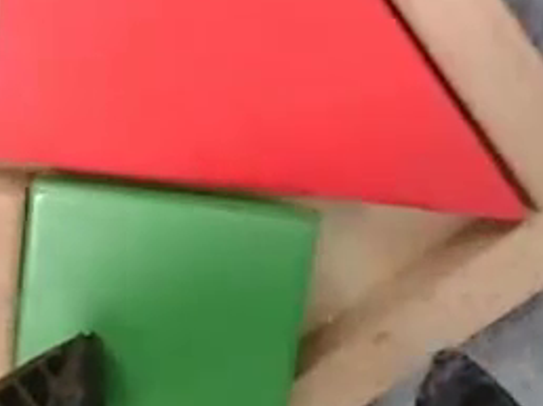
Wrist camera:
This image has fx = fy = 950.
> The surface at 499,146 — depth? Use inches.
Close to 5 inches.
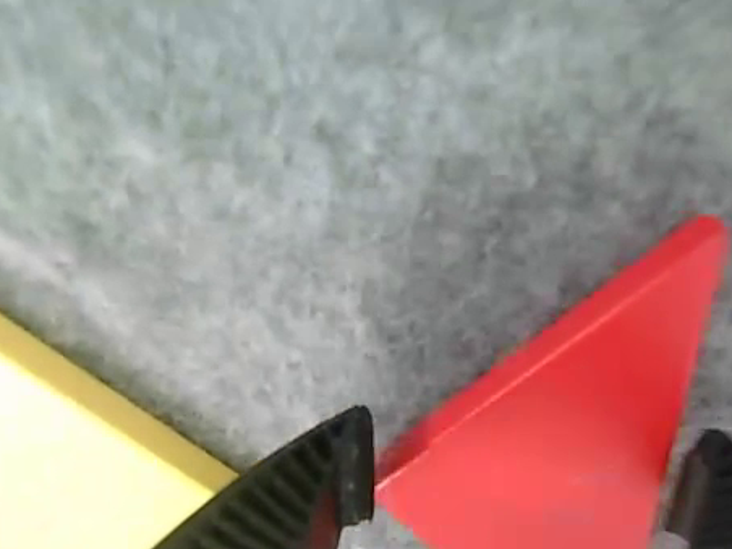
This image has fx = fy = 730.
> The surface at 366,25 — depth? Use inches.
Close to 4 inches.
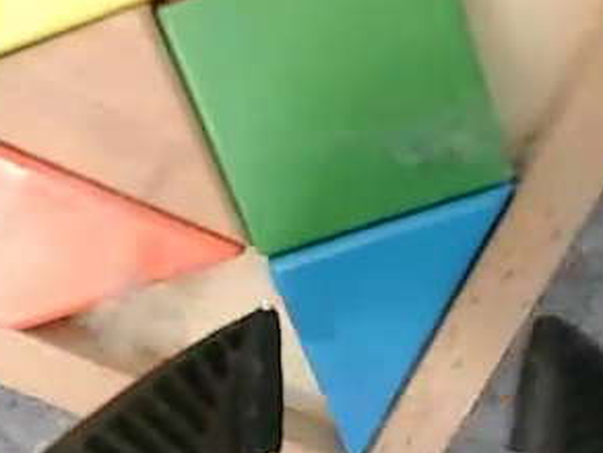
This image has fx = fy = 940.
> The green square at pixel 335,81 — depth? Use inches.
Close to 5 inches.
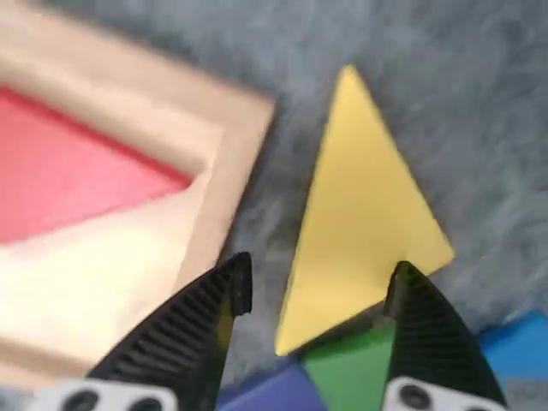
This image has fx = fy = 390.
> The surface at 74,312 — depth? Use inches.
Close to 5 inches.
